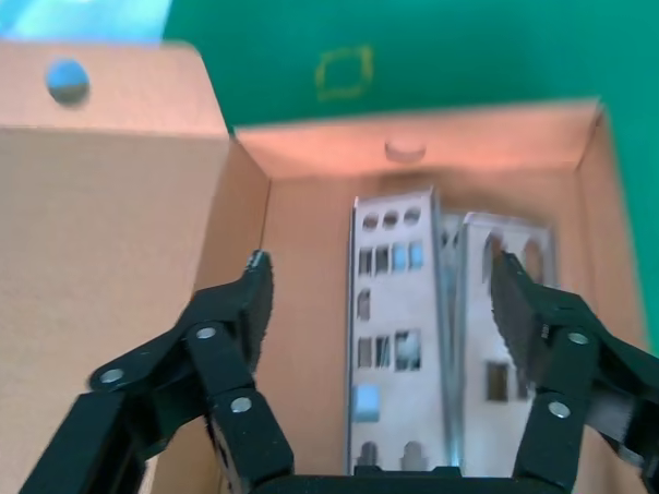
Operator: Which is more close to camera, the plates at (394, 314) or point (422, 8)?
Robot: plates at (394, 314)
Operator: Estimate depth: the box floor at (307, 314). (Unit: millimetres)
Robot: 252
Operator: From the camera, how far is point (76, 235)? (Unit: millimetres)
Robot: 247
